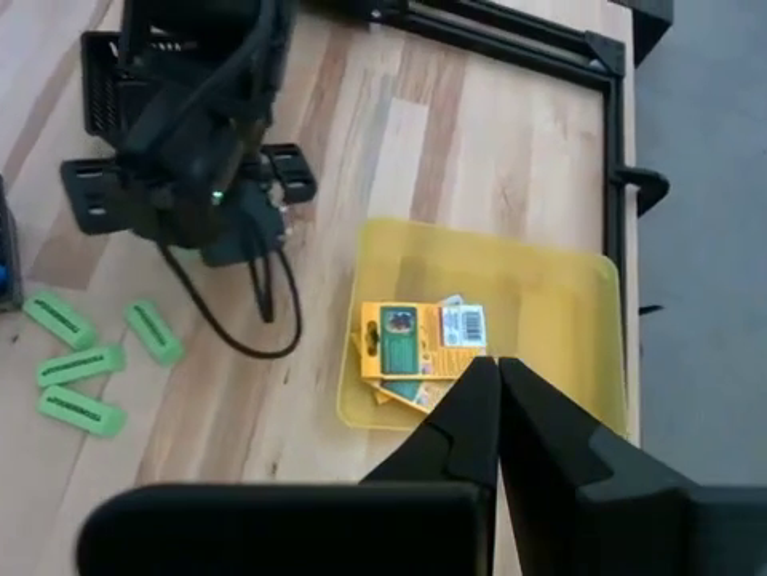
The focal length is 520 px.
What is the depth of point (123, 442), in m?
0.41
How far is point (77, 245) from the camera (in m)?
0.45
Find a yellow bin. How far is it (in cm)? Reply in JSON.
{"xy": [545, 290], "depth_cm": 55.9}
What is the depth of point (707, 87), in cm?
214.3
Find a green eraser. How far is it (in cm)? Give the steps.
Position in the image: (48, 309)
Edge pixels: (30, 297), (94, 343)
Size in the image = √((94 − 30)² + (343 − 297)²) = 79 px
Physical size ≈ 6.3 cm
Distance = focal length × physical size ÷ size in the image = 520 × 6.3 ÷ 79 = 41.5 cm
